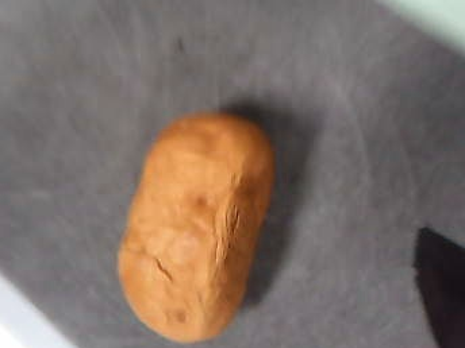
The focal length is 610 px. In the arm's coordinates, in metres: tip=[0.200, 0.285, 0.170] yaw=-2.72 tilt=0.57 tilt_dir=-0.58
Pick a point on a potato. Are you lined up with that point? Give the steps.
Potato: pixel (203, 194)
Spot straight below the gripper: (305, 210)
Offset right in the picture ~ -0.031 m
Offset up in the picture ~ 0.007 m
Picture right, in the arm's axes = (cos(yaw), sin(yaw)) = (cos(-2.72), sin(-2.72)) = (-0.912, -0.409)
Picture up, in the arm's axes = (-sin(yaw), cos(yaw)) = (0.409, -0.912)
Move = offset right * picture right + offset up * picture up = -0.031 * (-0.912, -0.409) + 0.007 * (0.409, -0.912) = (0.031, 0.006) m
New position = tip + move = (0.200, 0.285) + (0.031, 0.006) = (0.231, 0.291) m
Distance to move = sqrt(0.031**2 + 0.006**2) = 0.032 m
Lined up (within 0.02 m)? 0.032 >= 0.02, so no
